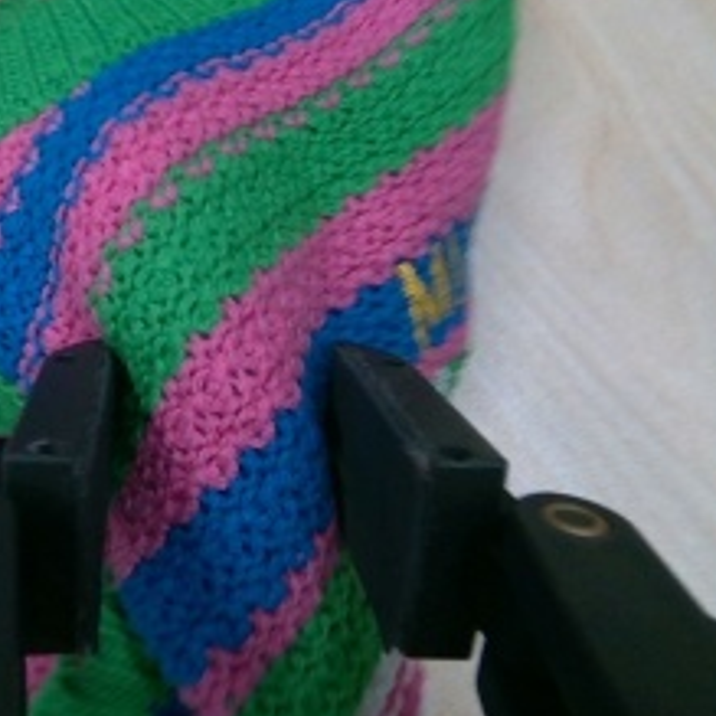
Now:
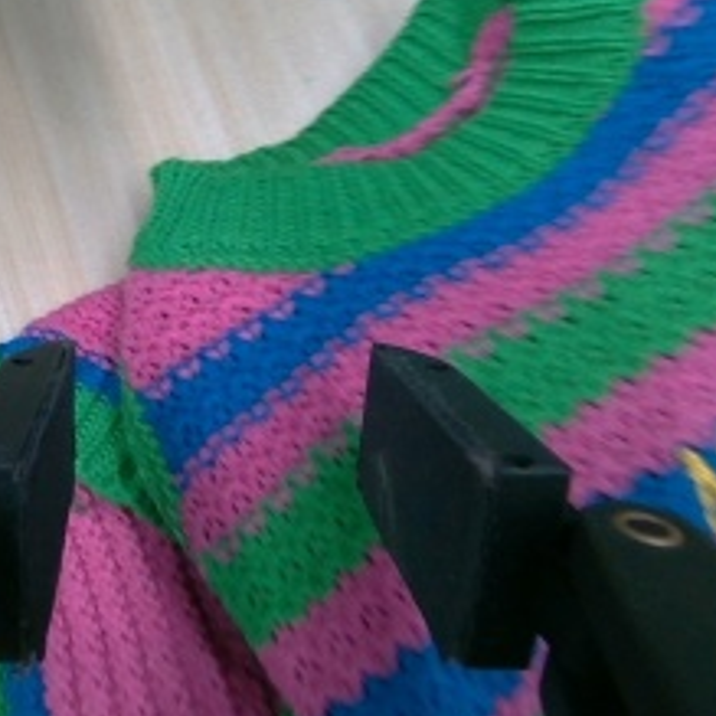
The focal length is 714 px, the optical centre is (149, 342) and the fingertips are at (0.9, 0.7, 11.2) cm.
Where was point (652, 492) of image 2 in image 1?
[372, 304]
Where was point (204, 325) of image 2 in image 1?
out of view
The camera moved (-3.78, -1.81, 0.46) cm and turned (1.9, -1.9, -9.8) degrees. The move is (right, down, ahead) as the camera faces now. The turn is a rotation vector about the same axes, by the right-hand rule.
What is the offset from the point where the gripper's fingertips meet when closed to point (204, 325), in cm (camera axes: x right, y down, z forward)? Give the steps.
In image 1: out of view, so can't triangulate
Depth ≈ 12.7 cm
Right of the camera = (x - centre x) × depth / focal length = (204 - 149) × 12.7 / 714 = 1.0 cm
Down from the camera = (y - centre y) × depth / focal length = (325 - 342) × 12.7 / 714 = -0.3 cm
From the fingertips = (right, down, depth) - fingertips = (1.0, -0.3, 12.7) - (0.9, 0.7, 11.2) = (0.1, -1.0, 1.5) cm
Is that point where the fingertips would close? no
